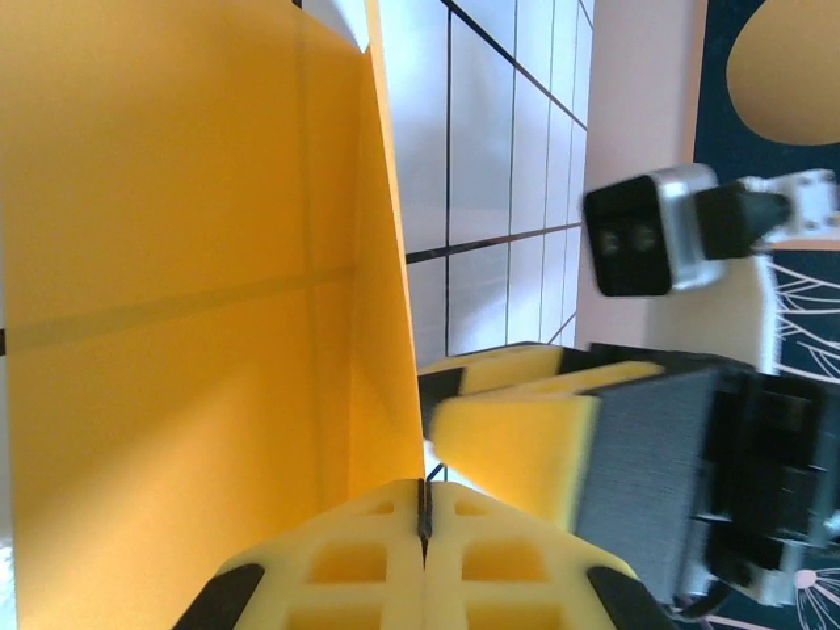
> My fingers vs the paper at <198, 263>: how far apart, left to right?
4.7 cm to the left
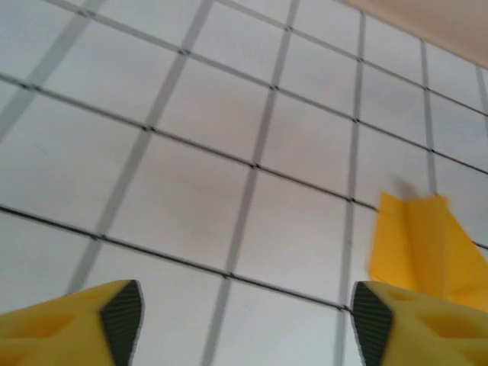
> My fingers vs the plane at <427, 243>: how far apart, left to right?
16.9 cm to the right
